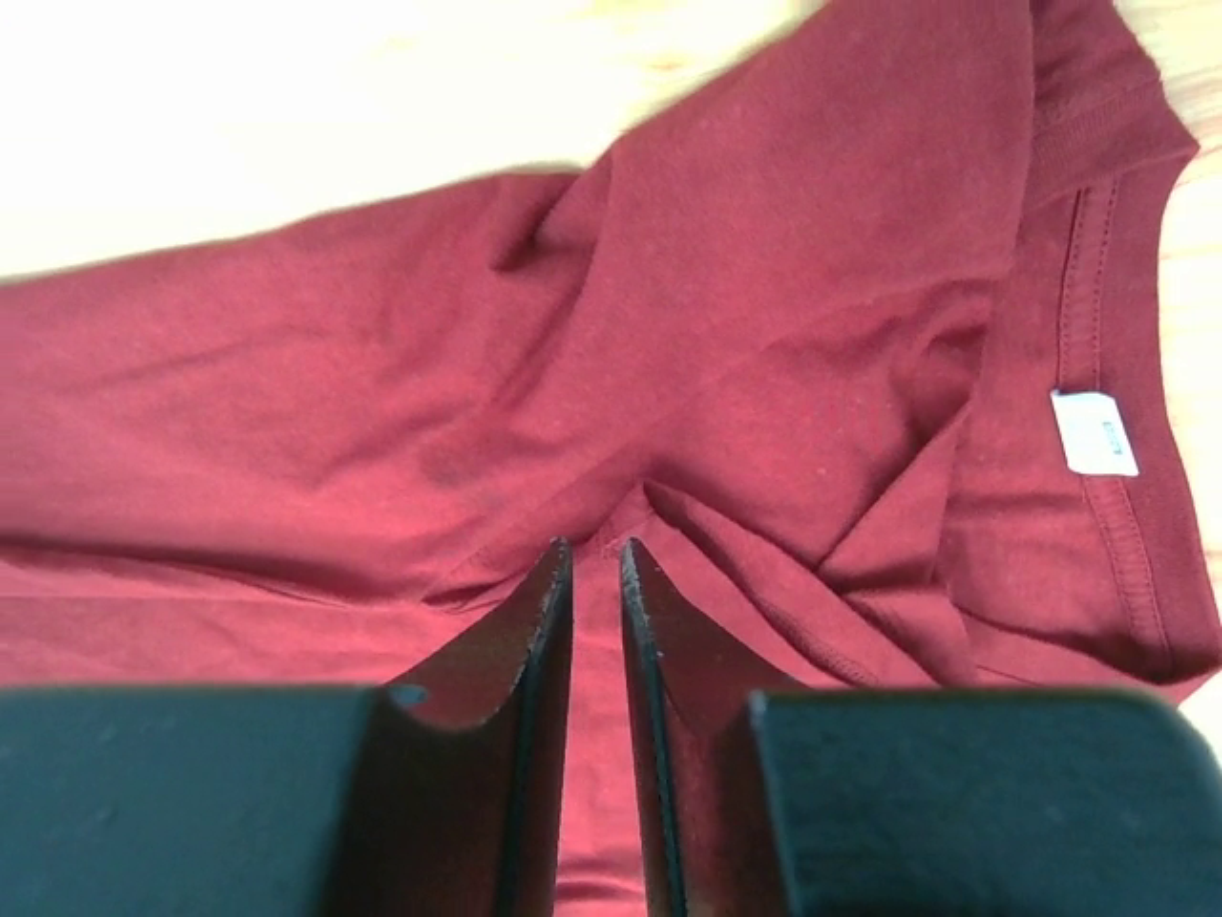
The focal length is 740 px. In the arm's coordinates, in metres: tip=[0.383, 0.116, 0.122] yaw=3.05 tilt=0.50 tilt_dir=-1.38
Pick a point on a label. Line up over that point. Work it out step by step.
Label: pixel (1093, 432)
Spot straight below the gripper: (641, 418)
Error right in the picture ≈ 0.133 m
Error up in the picture ≈ 0.000 m
Picture right, in the arm's axes = (cos(yaw), sin(yaw)) = (cos(3.05), sin(3.05)) = (-0.996, 0.091)
Picture up, in the arm's axes = (-sin(yaw), cos(yaw)) = (-0.091, -0.996)
Move = error right * picture right + error up * picture up = 0.133 * (-0.996, 0.091) + 0.000 * (-0.091, -0.996) = (-0.132, 0.012) m
New position = tip + move = (0.383, 0.116) + (-0.132, 0.012) = (0.251, 0.128) m
Length of the move = sqrt((-0.132)^2 + 0.012^2) = 0.133 m
Lined up before moving (within 0.02 m)? 0.133 >= 0.02, so no
